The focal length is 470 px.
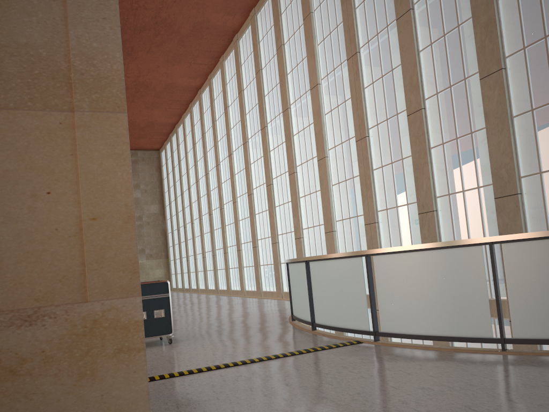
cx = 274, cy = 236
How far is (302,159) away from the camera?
24647mm

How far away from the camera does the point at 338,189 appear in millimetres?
21619

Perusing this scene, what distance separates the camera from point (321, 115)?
22.3 meters

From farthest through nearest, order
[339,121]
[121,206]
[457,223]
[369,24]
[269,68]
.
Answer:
1. [269,68]
2. [339,121]
3. [369,24]
4. [457,223]
5. [121,206]

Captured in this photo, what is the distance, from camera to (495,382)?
5689 millimetres

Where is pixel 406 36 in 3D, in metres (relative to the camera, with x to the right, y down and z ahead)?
(4.61, -6.99, 16.56)

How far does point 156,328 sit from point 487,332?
286 inches

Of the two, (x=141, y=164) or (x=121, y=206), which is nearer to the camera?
(x=121, y=206)

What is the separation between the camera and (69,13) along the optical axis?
5.22 meters

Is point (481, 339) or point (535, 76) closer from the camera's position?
point (481, 339)

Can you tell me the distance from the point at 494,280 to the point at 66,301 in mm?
6004

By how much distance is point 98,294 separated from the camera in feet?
16.6

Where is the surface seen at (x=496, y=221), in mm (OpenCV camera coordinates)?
(6450, -445, 13803)

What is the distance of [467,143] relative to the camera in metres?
14.6

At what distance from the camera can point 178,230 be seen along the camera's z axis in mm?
52379

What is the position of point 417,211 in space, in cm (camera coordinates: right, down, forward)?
(508, -92, 1687)

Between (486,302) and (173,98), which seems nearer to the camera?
(486,302)

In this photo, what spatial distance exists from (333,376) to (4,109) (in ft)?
17.2

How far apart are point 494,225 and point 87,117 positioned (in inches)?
479

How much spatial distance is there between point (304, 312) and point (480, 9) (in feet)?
33.0

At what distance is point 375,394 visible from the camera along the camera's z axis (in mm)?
5678

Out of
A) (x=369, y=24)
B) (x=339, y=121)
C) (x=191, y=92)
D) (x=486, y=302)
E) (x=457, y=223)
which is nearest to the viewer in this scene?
(x=486, y=302)

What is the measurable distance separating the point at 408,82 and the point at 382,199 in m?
4.45
